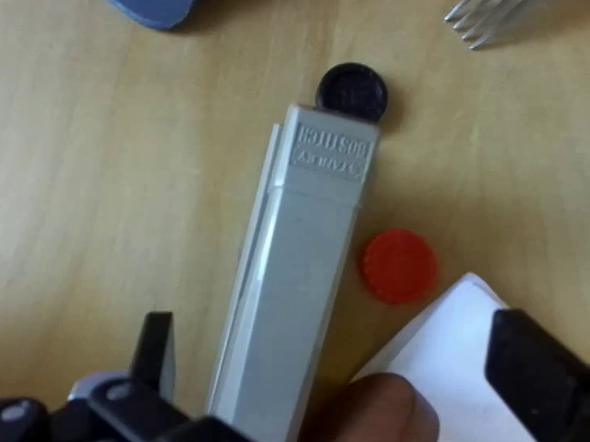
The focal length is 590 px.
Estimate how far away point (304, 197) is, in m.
0.19
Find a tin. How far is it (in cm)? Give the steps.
Position in the image: (380, 416)
Edge pixels: (314, 415), (437, 417)
Size in the image = √((437 - 314)² + (417 - 415)²) = 123 px
True size ≈ 4.8 cm
Depth = focal length × true size / size in the image = 590 × 4.8 / 123 = 23.0 cm
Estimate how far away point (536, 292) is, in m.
0.26
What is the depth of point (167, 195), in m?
0.26
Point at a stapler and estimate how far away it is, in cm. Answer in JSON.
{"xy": [296, 262], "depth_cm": 19.1}
